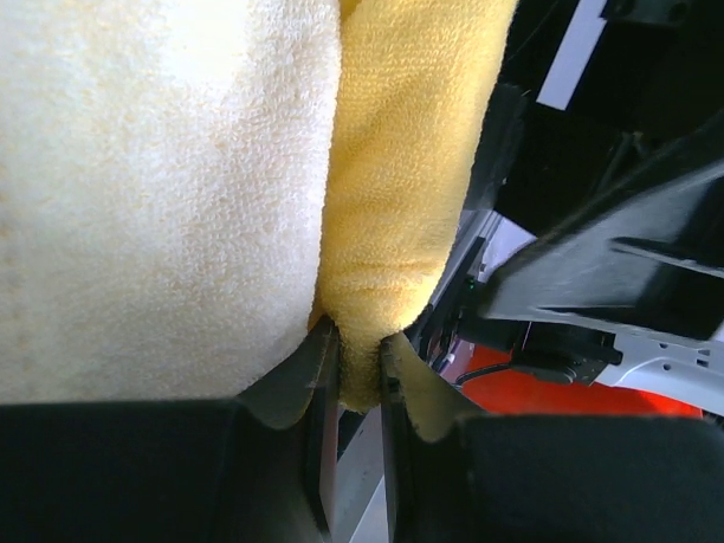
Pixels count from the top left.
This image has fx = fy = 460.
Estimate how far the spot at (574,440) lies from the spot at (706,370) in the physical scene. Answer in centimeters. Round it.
43 cm
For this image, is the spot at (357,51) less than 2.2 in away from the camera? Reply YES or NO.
NO
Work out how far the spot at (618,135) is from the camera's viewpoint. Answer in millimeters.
166 mm
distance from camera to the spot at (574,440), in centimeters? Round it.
3 cm
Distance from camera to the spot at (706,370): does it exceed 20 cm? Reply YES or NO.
YES
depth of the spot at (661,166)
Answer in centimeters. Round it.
11 cm
